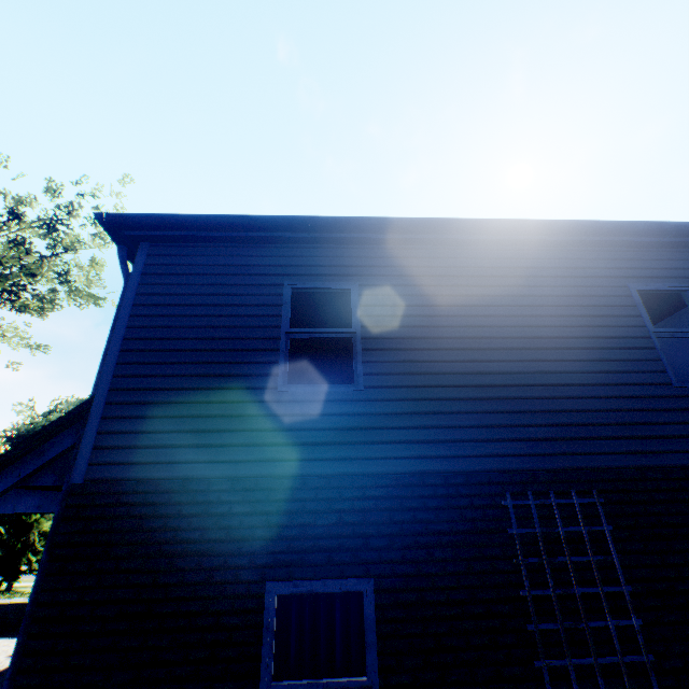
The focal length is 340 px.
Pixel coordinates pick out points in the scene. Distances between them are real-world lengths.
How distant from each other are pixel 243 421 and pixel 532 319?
4.02m

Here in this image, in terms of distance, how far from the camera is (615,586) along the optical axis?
3.44 meters

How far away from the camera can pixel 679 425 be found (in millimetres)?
4184

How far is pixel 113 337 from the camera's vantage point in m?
4.33

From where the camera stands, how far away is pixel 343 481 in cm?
374

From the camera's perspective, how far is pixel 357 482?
3.74 meters

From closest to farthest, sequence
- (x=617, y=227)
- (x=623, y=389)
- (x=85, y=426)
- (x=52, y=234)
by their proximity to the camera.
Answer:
(x=85, y=426)
(x=623, y=389)
(x=617, y=227)
(x=52, y=234)

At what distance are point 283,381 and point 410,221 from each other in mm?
2825

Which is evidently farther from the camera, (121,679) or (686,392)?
(686,392)

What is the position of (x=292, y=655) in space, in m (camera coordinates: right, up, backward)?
(-0.51, -3.03, -3.37)

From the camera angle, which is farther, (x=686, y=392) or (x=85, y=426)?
(x=686, y=392)

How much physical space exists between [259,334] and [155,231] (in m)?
2.21

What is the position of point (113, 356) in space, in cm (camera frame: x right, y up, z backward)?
(-283, -15, -422)

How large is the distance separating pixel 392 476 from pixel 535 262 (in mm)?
3837

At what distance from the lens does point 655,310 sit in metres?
7.14

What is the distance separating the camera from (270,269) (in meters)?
4.91

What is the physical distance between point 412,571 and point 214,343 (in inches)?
133

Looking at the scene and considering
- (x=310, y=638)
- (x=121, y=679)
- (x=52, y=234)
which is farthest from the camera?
(x=52, y=234)

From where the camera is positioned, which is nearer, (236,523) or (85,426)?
(236,523)

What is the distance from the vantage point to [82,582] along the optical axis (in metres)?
3.25

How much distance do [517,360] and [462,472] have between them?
165 cm

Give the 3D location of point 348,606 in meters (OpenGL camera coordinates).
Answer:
(0.04, -2.75, -3.62)

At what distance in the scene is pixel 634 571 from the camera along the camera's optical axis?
350 cm
